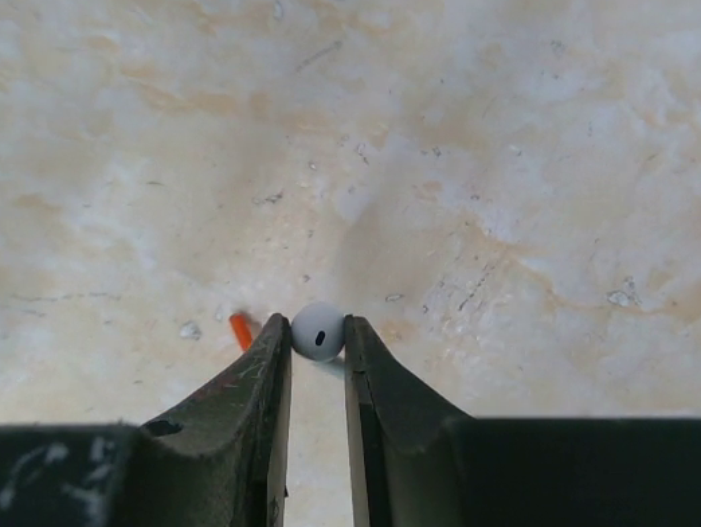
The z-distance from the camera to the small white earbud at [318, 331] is 14 cm.
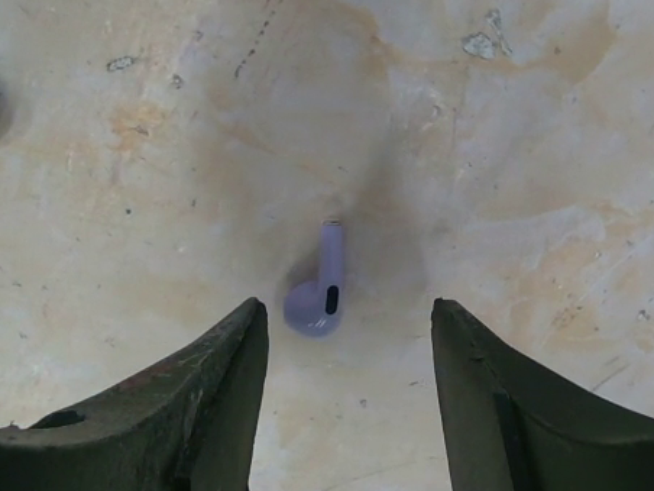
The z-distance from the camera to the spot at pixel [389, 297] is 16 cm.
